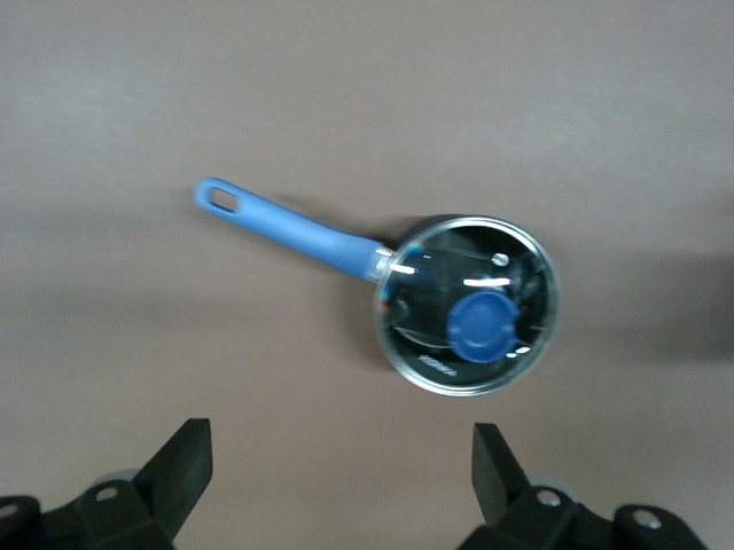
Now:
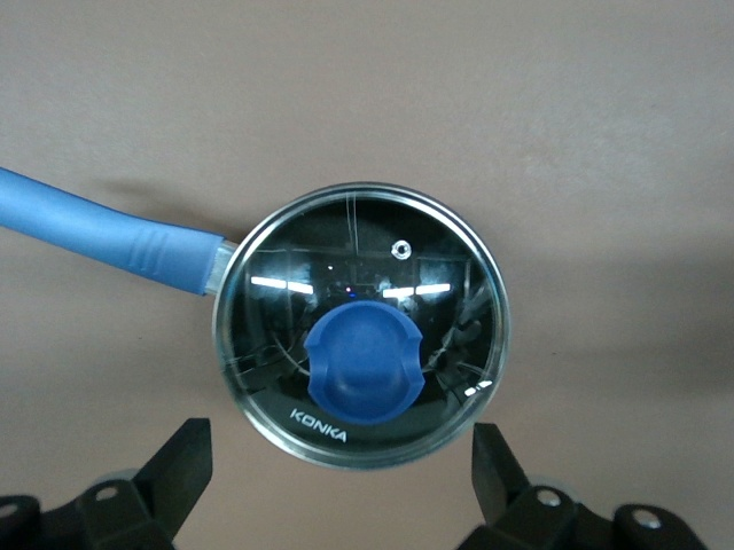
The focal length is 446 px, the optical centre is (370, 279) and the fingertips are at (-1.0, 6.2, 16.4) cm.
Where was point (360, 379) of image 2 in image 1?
[478, 336]
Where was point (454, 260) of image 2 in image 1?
[531, 266]
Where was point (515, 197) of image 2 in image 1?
[559, 219]
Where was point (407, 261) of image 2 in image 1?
[504, 267]
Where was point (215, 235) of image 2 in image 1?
[373, 240]
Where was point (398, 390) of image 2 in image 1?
[499, 343]
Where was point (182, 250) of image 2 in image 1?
[358, 252]
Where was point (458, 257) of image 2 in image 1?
[533, 265]
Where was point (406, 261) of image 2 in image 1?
[503, 267]
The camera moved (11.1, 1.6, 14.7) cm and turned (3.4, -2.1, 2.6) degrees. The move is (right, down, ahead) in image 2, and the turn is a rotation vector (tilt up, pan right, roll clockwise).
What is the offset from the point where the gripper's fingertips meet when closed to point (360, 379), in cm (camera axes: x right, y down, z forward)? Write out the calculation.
Same point in image 1: (478, 336)
Lens distortion: small
With the camera's turn undone = (478, 336) rotated by (-3.4, 2.1, -2.6) degrees = (500, 358)
Shift in x = 500 - 360 = 140 px
Pixels from centre = 500 - 370 = 130 px
Depth = (focal length × move right - pixels from centre × move ahead) / shift = (446 × 11.1 - 130 × 14.7) / 140 = (4950.6 - 1911) / 140 = 3039.6 / 140 = 21.7 cm
Right of the camera = (x - centre x) × depth / focal length = (360 - 370) × 21.7 / 446 = -0.5 cm
Down from the camera = (y - centre y) × depth / focal length = (379 - 279) × 21.7 / 446 = 4.9 cm
Offset = (right, down, depth) - fingertips = (-0.5, 4.9, 21.7) - (-1.0, 6.2, 16.4) = (0.5, -1.3, 5.3) cm
Is that point where the fingertips would close? no
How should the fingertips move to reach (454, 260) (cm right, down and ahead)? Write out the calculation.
Same point in image 1: (531, 266)
Lens distortion: small
With the camera's turn undone = (531, 266) rotated by (-3.4, 2.1, -2.6) degrees = (549, 285)
Shift in x = 549 - 454 = 95 px
Pixels from centre = 549 - 370 = 179 px
Depth = (focal length × move right - pixels from centre × move ahead) / shift = (446 × 11.1 - 179 × 14.7) / 95 = (4950.6 - 2631.3) / 95 = 2319.3 / 95 = 24.4 cm
Right of the camera = (x - centre x) × depth / focal length = (454 - 370) × 24.4 / 446 = 4.6 cm
Down from the camera = (y - centre y) × depth / focal length = (260 - 279) × 24.4 / 446 = -1.0 cm
Offset = (right, down, depth) - fingertips = (4.6, -1.0, 24.4) - (-1.0, 6.2, 16.4) = (5.6, -7.2, 8.0) cm
Is that point where the fingertips would close? no
